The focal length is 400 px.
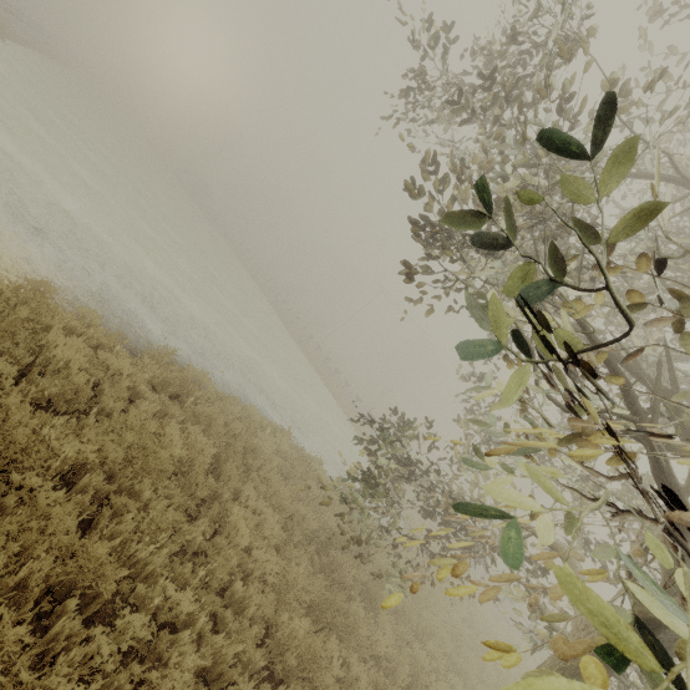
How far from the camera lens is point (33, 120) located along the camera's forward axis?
55.0 feet

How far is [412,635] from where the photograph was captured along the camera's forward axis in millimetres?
9088

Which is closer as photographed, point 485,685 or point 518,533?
point 518,533

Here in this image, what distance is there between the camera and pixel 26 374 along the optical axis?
5115 millimetres

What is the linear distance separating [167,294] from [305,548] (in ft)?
32.0

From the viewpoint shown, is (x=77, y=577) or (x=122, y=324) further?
(x=122, y=324)

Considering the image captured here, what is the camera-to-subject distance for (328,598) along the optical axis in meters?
6.66

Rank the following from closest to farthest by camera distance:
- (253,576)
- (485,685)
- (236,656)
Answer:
1. (236,656)
2. (253,576)
3. (485,685)

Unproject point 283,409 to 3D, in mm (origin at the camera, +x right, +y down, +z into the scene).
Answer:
(-2416, 2438, 15402)

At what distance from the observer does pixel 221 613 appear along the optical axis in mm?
5157

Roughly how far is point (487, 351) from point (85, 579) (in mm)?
4202

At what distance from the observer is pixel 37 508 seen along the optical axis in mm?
3631

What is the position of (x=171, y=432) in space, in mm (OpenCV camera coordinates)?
(-2638, 1314, 5981)

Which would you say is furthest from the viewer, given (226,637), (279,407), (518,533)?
(279,407)

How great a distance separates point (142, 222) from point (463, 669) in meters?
21.9

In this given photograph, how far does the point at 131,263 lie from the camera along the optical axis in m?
12.9

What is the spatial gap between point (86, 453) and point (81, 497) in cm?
45

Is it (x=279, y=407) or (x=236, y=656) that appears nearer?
(x=236, y=656)
